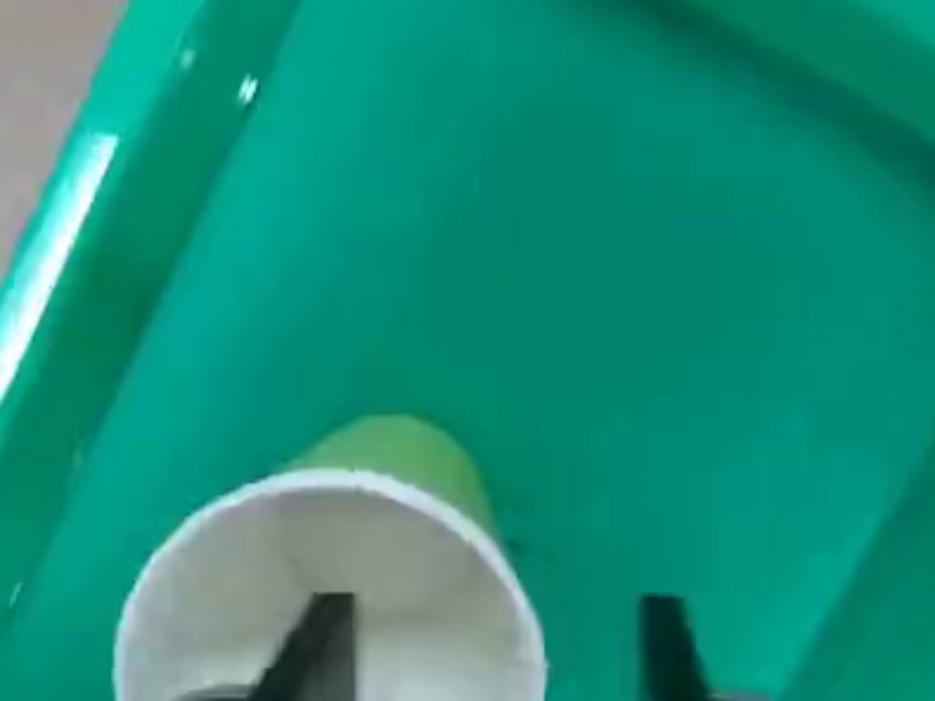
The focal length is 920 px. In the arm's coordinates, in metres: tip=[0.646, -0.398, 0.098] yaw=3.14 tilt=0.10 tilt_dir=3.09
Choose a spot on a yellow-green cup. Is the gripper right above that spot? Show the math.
Yellow-green cup: at (417, 576)
Going straight down, the gripper lands at: (498, 623)
Error right in the image ≈ -0.017 m
Error up in the image ≈ -0.011 m (measured parallel to the ground, though from here the point appears above the landing spot)
Image right, in the arm's axes = (cos(yaw), sin(yaw)) = (cos(3.14), sin(3.14)) = (-1.000, 0.002)
Image up, in the arm's axes = (-sin(yaw), cos(yaw)) = (-0.002, -1.000)
Move = error right * image right + error up * image up = -0.017 * (-1.000, 0.002) + (-0.011) * (-0.002, -1.000) = (0.017, 0.011) m
Goal = tip + move = (0.646, -0.398) + (0.017, 0.011) = (0.663, -0.387) m
Distance to move = sqrt(0.017^2 + 0.011^2) = 0.02025 m
Lined up (within 0.02 m)? 0.02025 >= 0.02, so no
